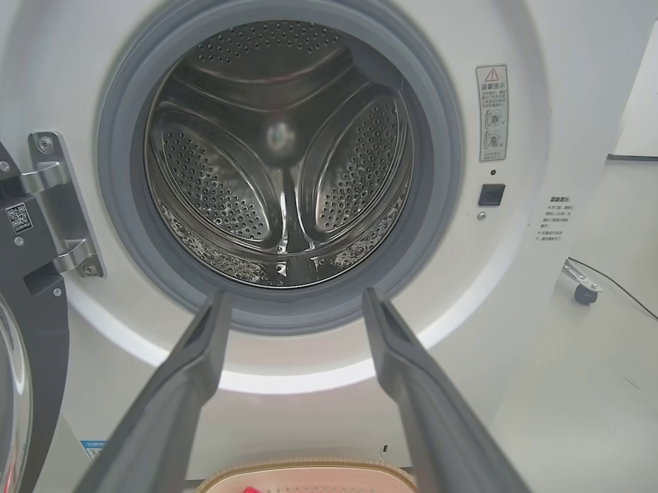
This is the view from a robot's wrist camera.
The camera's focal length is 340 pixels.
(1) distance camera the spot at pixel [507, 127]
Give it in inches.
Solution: About 11.7 inches.
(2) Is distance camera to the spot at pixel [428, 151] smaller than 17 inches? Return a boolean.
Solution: True
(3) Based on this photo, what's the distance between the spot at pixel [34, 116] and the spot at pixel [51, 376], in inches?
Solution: About 8.3 inches.
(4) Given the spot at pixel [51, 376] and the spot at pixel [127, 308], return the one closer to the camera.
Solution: The spot at pixel [51, 376].
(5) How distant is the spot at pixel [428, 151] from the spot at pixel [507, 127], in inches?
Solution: About 2.6 inches.
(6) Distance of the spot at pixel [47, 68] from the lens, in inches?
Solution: About 8.6 inches.
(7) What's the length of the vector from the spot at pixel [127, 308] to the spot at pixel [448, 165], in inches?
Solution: About 13.3 inches.
